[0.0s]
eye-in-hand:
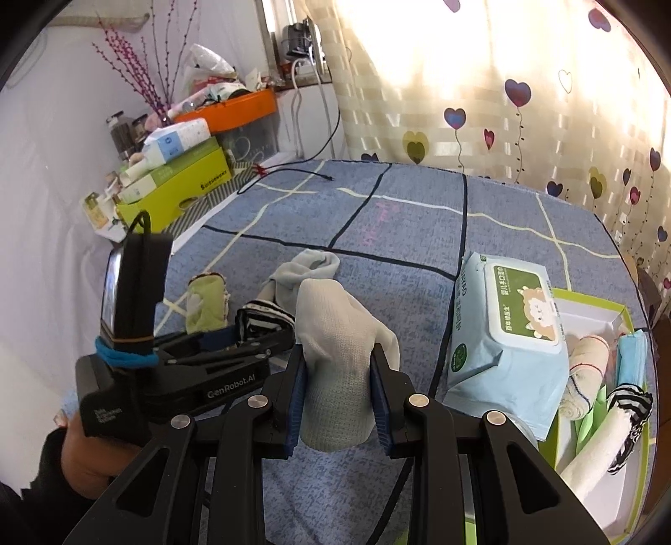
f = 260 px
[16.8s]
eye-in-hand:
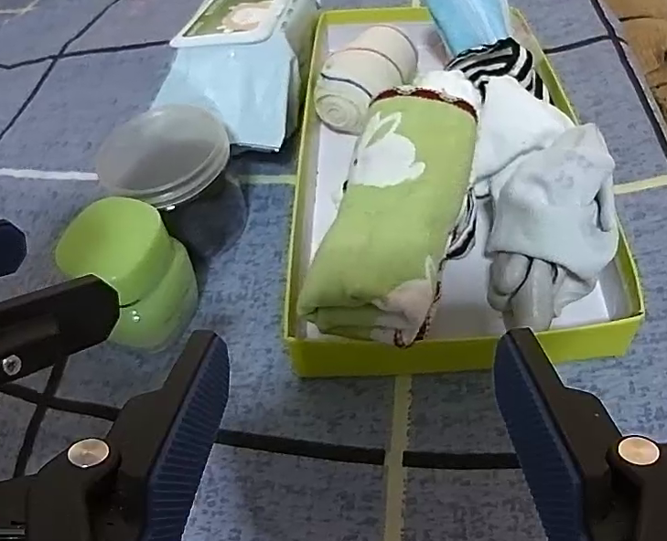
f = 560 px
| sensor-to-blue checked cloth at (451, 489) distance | 21.0 cm |
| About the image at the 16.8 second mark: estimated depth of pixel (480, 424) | 22.6 cm |
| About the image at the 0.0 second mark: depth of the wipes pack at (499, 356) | 13.9 cm |
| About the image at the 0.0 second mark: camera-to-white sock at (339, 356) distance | 10.0 cm |
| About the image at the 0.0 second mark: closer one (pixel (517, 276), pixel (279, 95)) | Pixel (517, 276) |
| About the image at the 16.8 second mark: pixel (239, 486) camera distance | 22.0 cm |
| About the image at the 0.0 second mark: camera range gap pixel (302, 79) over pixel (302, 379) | 43.7 cm |
